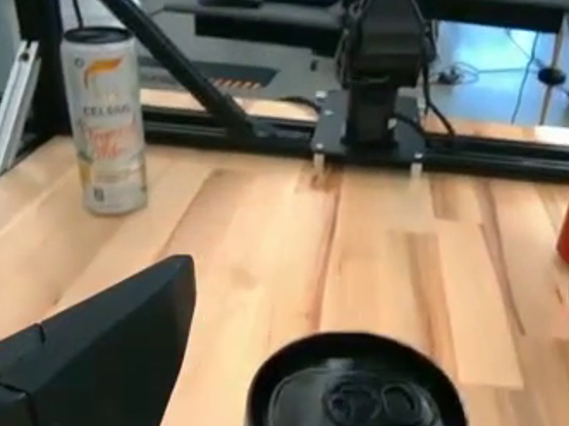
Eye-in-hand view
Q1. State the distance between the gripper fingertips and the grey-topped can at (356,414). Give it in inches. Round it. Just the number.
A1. 2

